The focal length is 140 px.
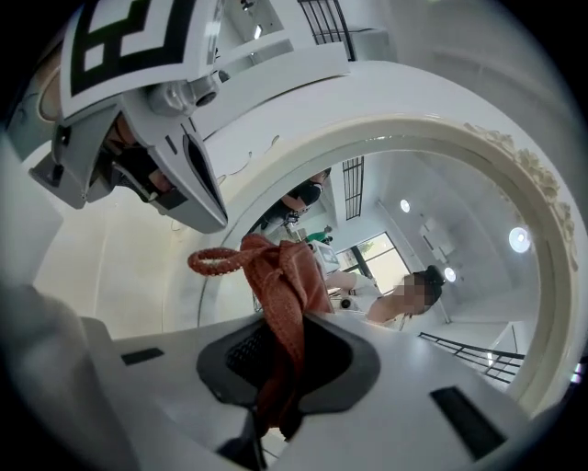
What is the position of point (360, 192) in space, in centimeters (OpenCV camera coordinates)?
(282.2, -194.7, 537.9)

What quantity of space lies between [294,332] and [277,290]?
2.8 centimetres

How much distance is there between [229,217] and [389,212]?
759.8cm

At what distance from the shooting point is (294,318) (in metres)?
0.08

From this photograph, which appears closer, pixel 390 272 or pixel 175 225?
pixel 175 225

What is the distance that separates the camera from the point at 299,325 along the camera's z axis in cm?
7.6

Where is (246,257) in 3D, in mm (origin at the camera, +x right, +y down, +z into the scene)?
(-35, 14, 101)

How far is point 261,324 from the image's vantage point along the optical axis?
77 millimetres

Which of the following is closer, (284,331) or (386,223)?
(284,331)

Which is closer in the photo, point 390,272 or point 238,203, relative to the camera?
point 238,203

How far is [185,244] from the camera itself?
8.16 inches

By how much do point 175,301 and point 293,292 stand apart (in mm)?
194

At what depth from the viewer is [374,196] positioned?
5746 mm

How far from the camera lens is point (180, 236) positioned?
8.89 inches

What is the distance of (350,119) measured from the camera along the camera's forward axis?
18.4 cm

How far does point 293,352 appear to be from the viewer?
69 mm

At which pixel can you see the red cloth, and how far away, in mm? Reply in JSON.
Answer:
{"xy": [280, 285], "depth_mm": 92}

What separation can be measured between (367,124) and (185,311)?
39.1cm
